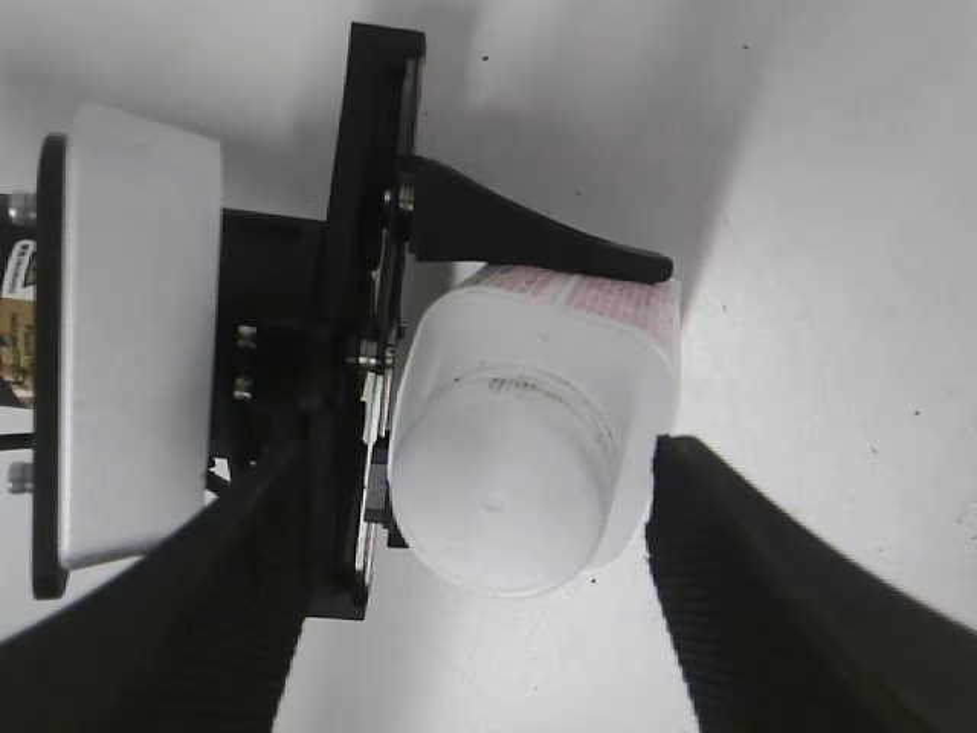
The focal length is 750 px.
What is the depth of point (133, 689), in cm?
6.1
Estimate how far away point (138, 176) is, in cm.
11.2
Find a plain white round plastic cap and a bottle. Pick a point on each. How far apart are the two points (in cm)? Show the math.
Plain white round plastic cap: at (499, 484), depth ≈ 12.8 cm
Bottle: at (538, 397), depth ≈ 13.0 cm
Gap in the image plane ≈ 1.6 cm
Depth gap = 13.0 - 12.8 = 0.2 cm
Total distance = √(gap in the image plane² + depth gap²) = √(1.6² + 0.2²) = 1.6 cm
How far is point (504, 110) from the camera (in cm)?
23.3
